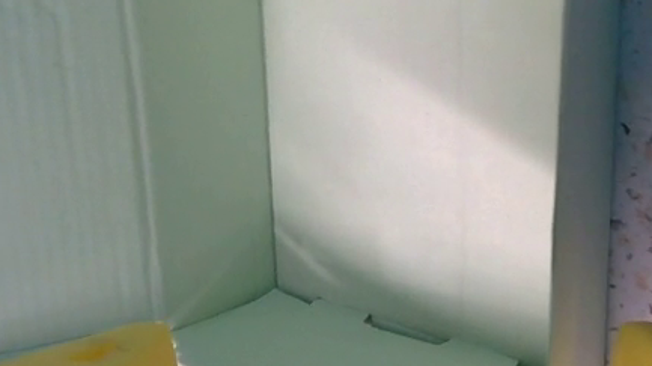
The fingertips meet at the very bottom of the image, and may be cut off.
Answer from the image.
Question: How far must the end effector move forward until its tips are level with the box at pixel 258,62, in inches?
Answer: 3.6 inches

Question: Is the box at pixel 258,62 positioned to the left or right of the gripper in this frame?
Answer: left

Question: How big a vertical shift, in the gripper frame, aims the gripper at the box at pixel 258,62, in inches?
Answer: up 0.6 inches

